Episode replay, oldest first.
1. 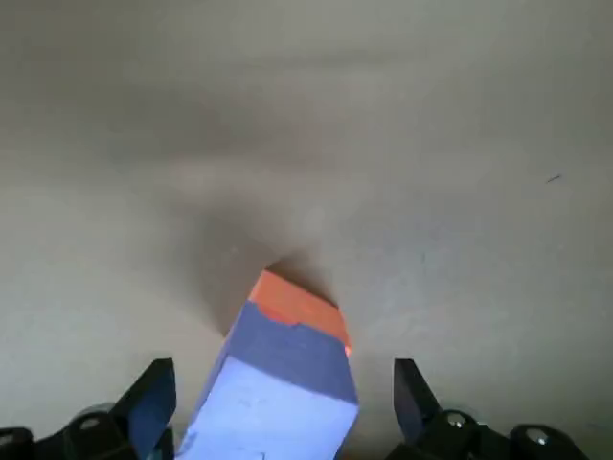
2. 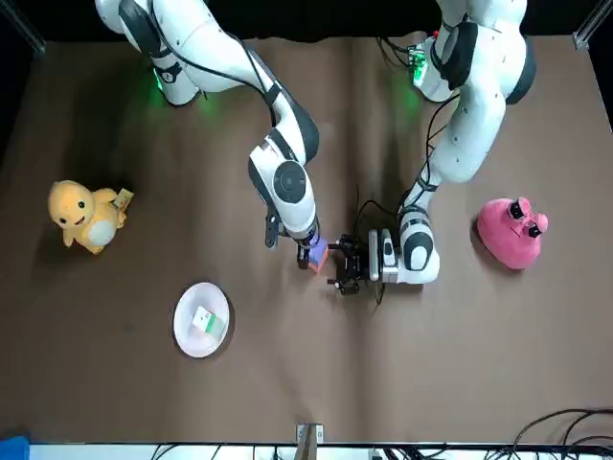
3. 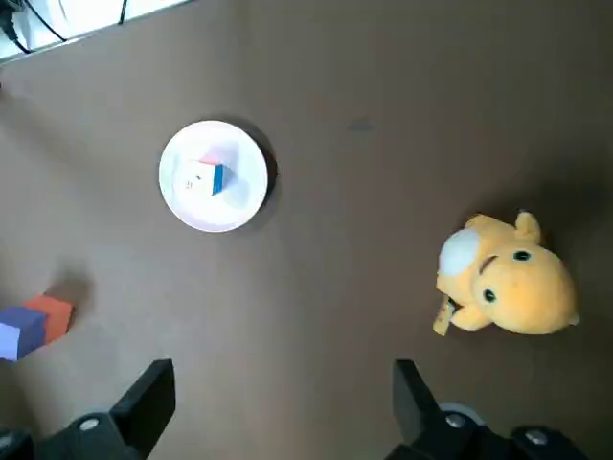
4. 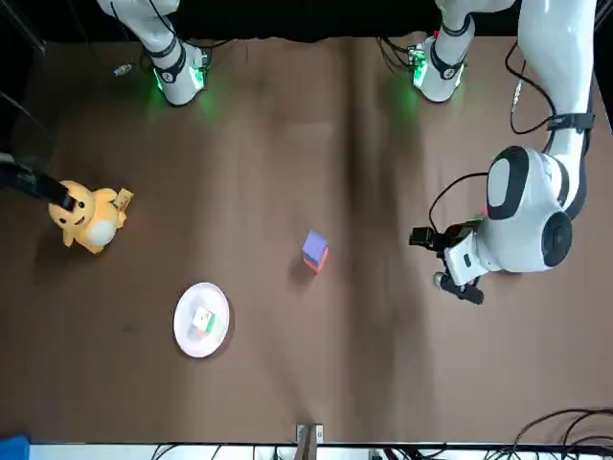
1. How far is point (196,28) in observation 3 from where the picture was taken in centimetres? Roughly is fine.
59 centimeters.
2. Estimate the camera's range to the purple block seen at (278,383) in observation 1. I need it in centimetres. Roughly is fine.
That's 14 centimeters.
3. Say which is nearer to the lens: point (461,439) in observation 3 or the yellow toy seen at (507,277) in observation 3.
Point (461,439) in observation 3 is the nearer one.
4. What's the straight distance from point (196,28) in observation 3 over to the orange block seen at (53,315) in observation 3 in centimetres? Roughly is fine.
approx 54 centimeters
